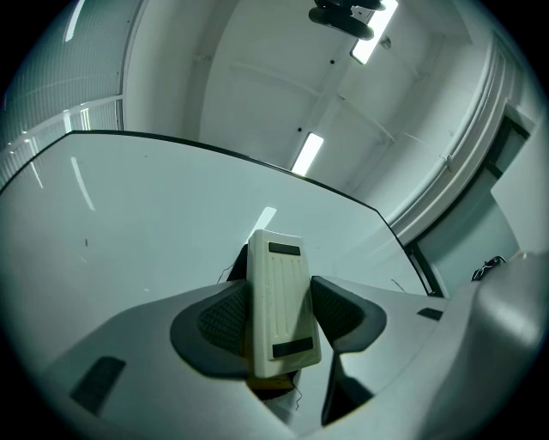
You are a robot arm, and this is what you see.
What's nearer the camera in this picture, the eraser at (279, 301) or the point at (316, 123)? -> The eraser at (279, 301).
What's nearer the camera in this picture, the point at (269, 208) or the point at (350, 172)? -> The point at (269, 208).
What's nearer the camera in this picture, the point at (232, 223) or the point at (281, 293)? -> The point at (281, 293).
